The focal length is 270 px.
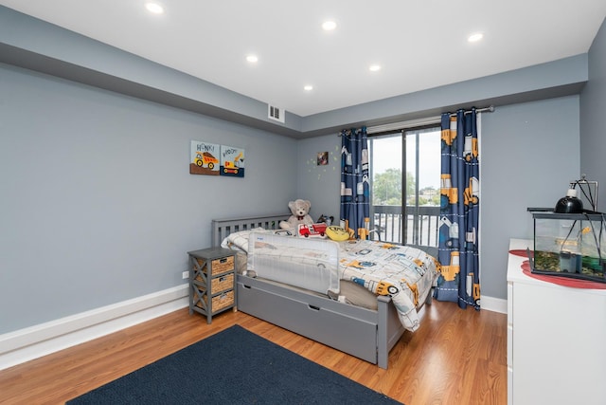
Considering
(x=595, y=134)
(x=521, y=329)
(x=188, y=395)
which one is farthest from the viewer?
(x=595, y=134)

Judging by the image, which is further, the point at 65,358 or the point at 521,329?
the point at 65,358

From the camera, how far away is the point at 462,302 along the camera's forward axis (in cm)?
322

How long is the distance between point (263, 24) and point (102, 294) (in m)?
2.86

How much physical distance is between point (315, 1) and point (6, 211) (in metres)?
2.84

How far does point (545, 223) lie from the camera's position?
1544mm

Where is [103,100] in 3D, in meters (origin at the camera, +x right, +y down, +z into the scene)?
(-1.94, -1.00, 2.59)

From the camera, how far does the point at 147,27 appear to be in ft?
6.72

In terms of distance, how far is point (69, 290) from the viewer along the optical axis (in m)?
2.41

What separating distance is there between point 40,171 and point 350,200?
3556mm

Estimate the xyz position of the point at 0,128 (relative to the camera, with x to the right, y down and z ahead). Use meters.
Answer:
(-2.36, -0.58, 2.07)

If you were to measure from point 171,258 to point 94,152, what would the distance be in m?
1.35

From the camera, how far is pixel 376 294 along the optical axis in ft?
6.97

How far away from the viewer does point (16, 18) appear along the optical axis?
1.87 m

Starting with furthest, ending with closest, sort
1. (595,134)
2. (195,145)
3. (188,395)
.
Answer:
1. (195,145)
2. (595,134)
3. (188,395)

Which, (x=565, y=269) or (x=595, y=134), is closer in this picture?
(x=565, y=269)

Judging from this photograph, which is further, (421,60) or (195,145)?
(195,145)

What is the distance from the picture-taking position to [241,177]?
388 cm

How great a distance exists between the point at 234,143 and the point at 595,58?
12.3 ft

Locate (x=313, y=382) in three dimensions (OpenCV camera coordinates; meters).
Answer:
(0.08, 1.31, 1.93)

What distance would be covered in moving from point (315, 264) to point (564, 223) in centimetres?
176

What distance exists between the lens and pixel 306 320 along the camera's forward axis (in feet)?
8.22

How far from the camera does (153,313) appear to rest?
2.96 metres
